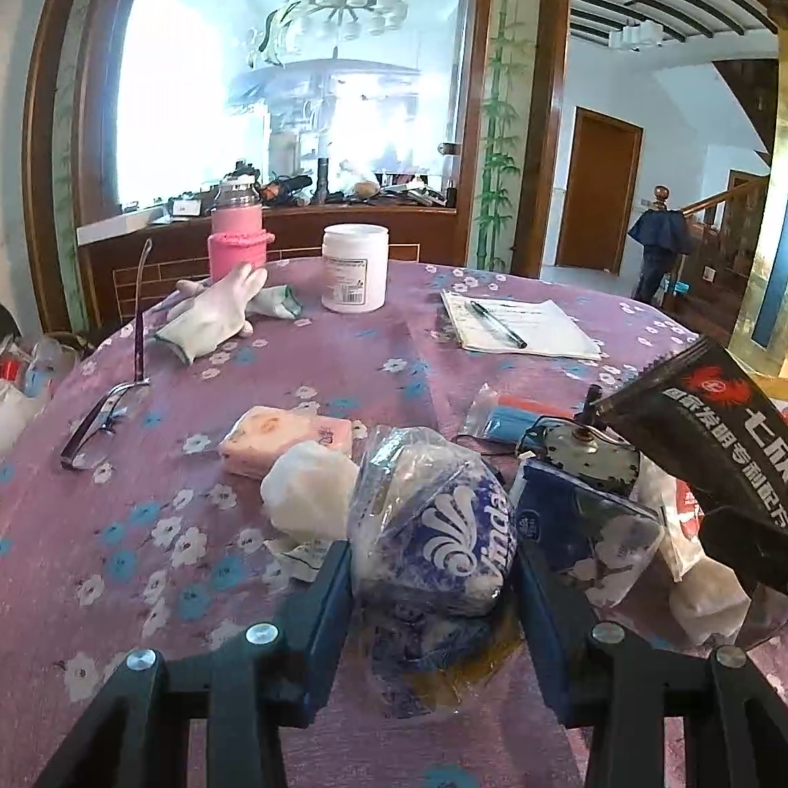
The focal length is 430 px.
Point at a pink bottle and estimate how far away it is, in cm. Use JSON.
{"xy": [238, 241], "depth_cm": 43.8}
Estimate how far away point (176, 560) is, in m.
0.193
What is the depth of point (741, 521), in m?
0.104
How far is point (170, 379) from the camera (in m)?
0.348
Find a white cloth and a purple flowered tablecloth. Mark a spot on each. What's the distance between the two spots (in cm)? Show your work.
White cloth: at (309, 486), depth ≈ 20.0 cm
Purple flowered tablecloth: at (92, 528), depth ≈ 19.7 cm
Offset in the image plane ≈ 15.6 cm
Depth offset = 20.0 - 19.7 = 0.3 cm
Straight-line distance = √(offset in the image plane² + depth offset²) = √(15.6² + 0.3²) = 15.6 cm
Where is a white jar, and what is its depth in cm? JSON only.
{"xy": [355, 269], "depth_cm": 48.5}
